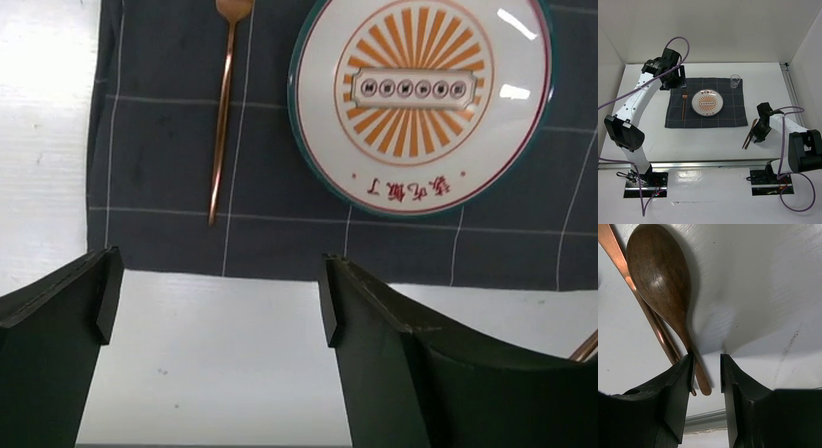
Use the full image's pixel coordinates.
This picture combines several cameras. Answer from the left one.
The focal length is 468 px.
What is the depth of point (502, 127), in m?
0.360
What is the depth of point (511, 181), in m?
0.384
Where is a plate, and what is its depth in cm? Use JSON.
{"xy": [421, 75], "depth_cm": 35.1}
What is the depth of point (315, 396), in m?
0.439
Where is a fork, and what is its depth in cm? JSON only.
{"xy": [224, 99], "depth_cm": 34.6}
